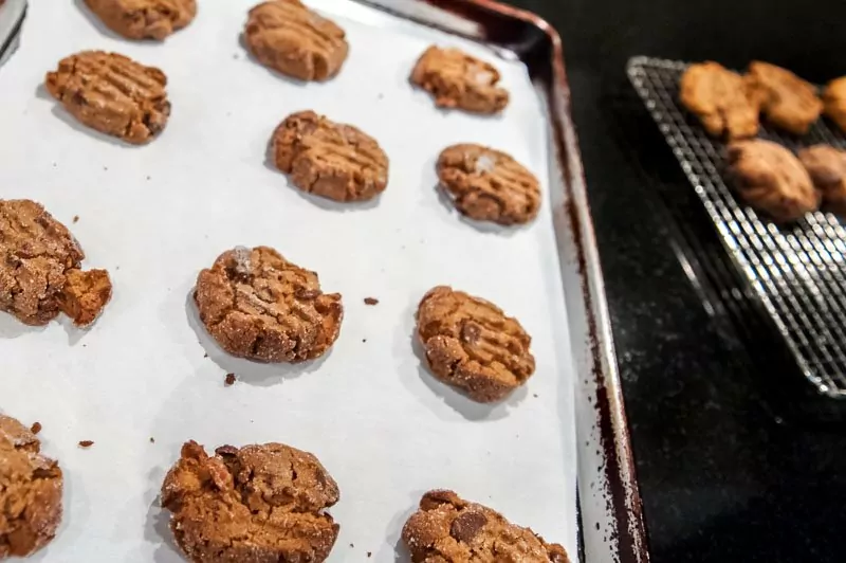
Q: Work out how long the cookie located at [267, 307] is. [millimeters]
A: Roughly 61mm.
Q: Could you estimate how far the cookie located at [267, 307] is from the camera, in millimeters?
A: I'd estimate 463mm.
